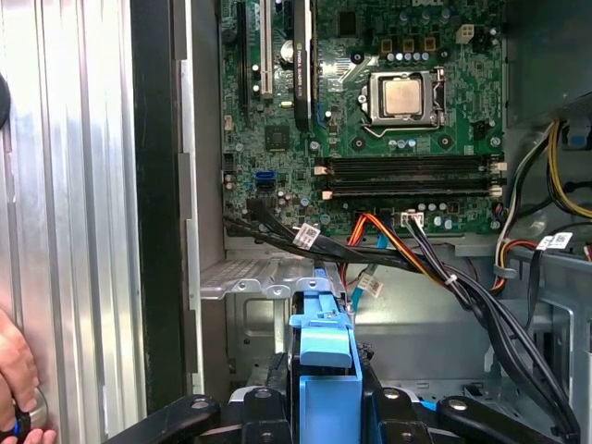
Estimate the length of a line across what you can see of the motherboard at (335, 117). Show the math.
Actual size ≈ 24.4 cm
Edges: (222, 117), (501, 117)
Size in the image = 501 - 222 = 279 px
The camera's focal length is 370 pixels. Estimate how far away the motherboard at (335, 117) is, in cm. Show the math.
Distance = focal length · actual size / size in the image = 370 · 24.4 / 279 = 32.4 cm
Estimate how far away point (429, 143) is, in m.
0.32
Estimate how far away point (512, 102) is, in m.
0.32
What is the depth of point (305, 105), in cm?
25.4
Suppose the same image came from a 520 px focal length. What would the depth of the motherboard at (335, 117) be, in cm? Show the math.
Distance = focal length · actual size / size in the image = 520 · 24.4 / 279 = 45.5 cm
